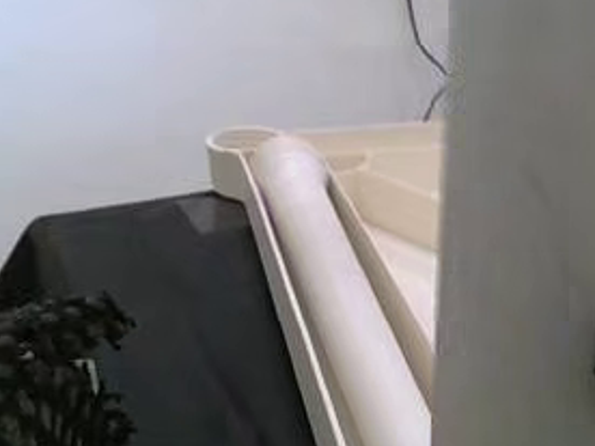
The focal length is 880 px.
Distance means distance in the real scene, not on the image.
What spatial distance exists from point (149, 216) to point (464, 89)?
1.471ft

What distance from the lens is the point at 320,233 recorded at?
44.9cm

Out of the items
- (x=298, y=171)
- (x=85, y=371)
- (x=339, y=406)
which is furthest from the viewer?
(x=298, y=171)

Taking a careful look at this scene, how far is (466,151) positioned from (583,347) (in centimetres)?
2.6

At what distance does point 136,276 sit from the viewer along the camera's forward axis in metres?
0.466

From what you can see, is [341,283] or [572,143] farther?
[341,283]

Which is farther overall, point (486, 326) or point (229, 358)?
point (229, 358)

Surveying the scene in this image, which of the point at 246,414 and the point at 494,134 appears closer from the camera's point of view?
the point at 494,134

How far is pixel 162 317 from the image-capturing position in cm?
42.7

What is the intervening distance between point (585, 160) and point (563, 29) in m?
0.014

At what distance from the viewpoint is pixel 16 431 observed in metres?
0.075

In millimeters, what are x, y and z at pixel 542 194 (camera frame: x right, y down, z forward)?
(26, -3, 94)

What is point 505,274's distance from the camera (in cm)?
9.8

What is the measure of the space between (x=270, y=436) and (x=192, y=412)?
3.5 centimetres

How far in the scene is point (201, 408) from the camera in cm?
35.5

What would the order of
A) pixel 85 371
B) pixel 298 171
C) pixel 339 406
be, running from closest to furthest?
pixel 85 371 < pixel 339 406 < pixel 298 171

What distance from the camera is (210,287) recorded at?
1.497 feet

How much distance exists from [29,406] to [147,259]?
41.0cm

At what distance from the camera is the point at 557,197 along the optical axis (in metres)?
0.093

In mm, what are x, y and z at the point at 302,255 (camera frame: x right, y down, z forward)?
(2, 16, 431)

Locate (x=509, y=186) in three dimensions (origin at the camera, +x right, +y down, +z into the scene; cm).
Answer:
(2.3, -0.4, 9.5)

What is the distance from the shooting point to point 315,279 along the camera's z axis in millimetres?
407
